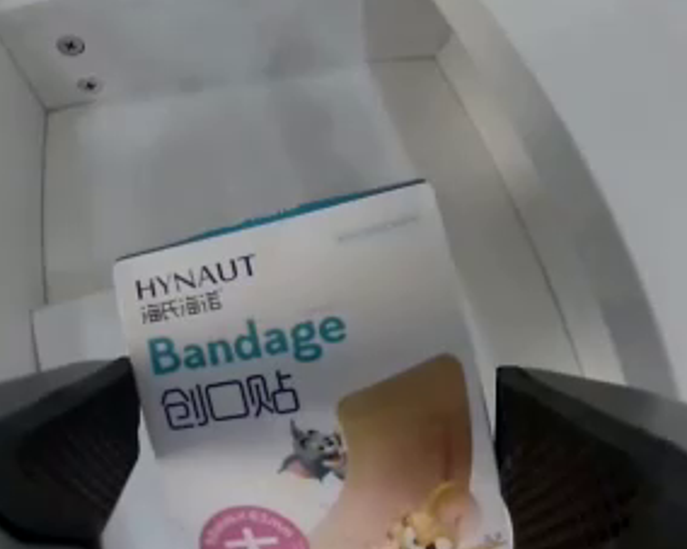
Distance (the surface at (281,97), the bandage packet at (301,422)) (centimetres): 19.5
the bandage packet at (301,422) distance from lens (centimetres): 7.9
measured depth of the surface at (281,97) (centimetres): 20.8
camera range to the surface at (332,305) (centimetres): 7.9
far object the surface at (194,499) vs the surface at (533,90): surface at (533,90)
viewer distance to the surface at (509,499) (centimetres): 8.1
